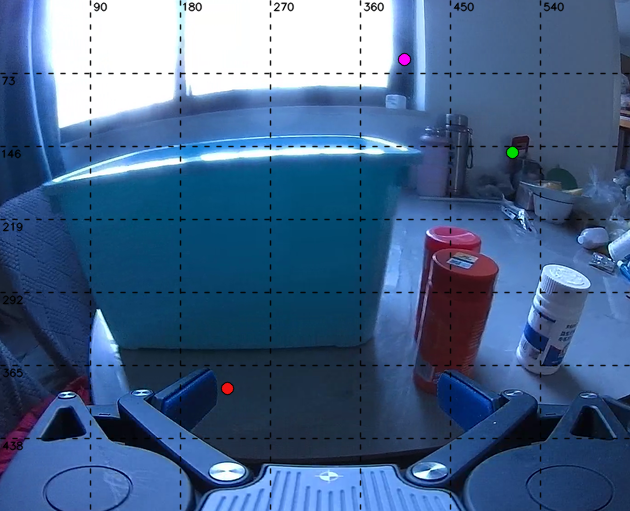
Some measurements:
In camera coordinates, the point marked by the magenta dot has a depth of 95 cm.
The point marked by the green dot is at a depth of 90 cm.
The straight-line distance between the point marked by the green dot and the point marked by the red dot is 102 cm.
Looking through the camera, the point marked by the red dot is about 27 cm away.
